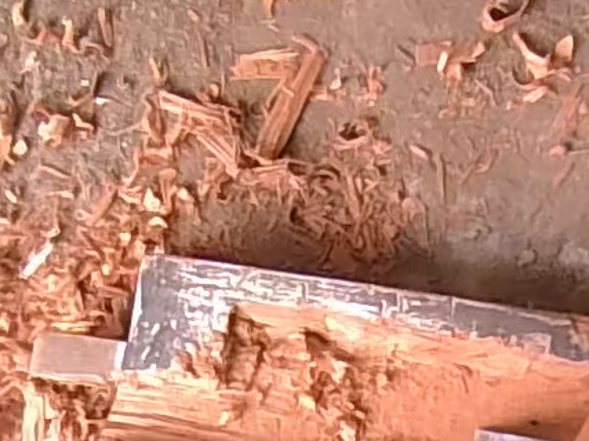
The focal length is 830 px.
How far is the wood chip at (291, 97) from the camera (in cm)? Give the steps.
Edge pixels: (311, 39), (266, 158)
Physical size ≈ 8.2 cm
Apparent size = √((311 − 266)² + (158 − 39)²) = 127 px
Depth = focal length × physical size ÷ apparent size = 830 × 8.2 ÷ 127 = 53.6 cm
